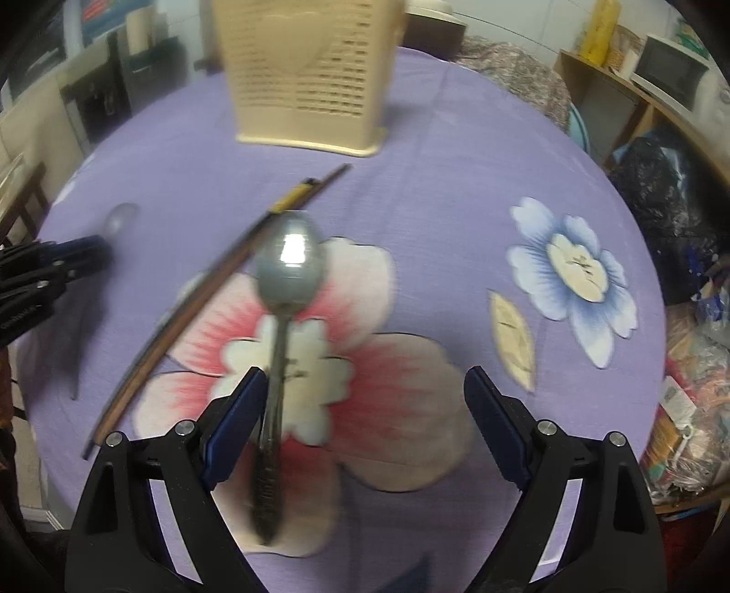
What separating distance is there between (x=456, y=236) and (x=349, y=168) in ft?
0.310

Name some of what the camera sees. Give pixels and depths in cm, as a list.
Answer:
- metal spoon (290, 265): 13.0 cm

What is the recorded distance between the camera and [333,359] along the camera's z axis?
0.410 ft

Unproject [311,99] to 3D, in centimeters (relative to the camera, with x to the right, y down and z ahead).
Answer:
(-4.0, -14.6, 17.1)

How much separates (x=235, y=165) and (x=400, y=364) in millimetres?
196

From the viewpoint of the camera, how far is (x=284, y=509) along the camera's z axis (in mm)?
88

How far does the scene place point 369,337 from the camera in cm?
13.2

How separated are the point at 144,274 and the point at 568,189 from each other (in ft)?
1.233

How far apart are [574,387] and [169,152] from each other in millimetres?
386

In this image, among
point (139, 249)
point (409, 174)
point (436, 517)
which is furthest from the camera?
point (409, 174)

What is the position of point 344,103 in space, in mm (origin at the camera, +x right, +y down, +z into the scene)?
(-15, -139, 170)

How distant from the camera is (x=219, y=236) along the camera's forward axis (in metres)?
0.156

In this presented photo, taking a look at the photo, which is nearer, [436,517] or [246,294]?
[436,517]

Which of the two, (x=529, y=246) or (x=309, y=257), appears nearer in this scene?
(x=309, y=257)

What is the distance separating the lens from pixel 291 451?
0.336 ft

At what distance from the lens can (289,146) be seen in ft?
0.685

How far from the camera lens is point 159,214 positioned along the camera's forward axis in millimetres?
163

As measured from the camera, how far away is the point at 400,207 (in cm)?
17.8
